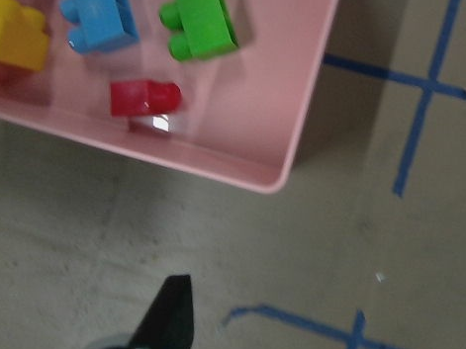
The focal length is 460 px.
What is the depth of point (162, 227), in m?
0.431
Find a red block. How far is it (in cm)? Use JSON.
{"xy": [139, 97], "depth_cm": 40.3}
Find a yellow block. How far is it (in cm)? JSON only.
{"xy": [11, 38], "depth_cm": 40.3}
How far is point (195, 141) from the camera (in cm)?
43.2
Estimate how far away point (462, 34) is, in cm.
41.4
